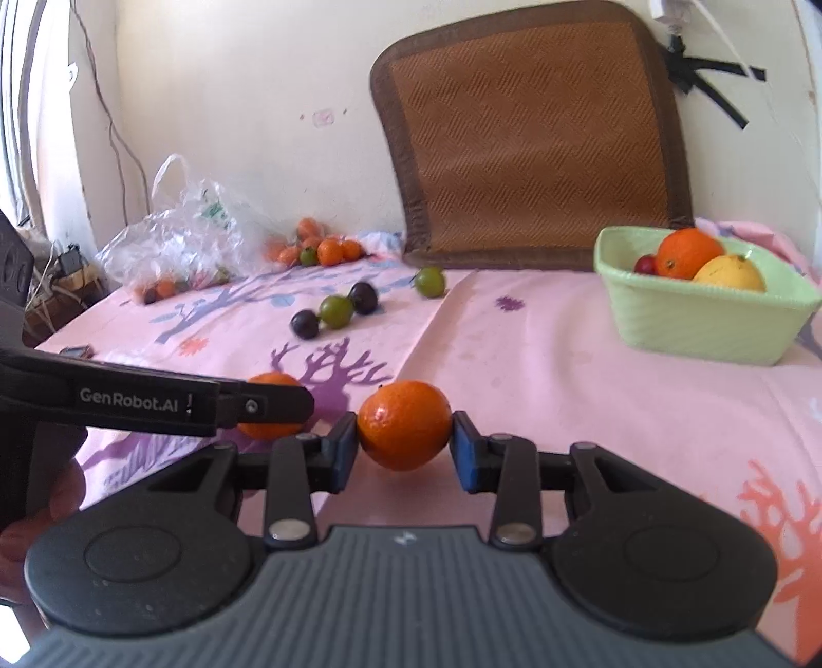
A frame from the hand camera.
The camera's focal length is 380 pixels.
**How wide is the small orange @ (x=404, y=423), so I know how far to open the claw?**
1.3 inches

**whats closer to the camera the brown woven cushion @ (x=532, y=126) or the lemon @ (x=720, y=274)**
the lemon

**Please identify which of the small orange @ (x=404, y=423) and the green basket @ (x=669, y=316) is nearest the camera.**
the small orange

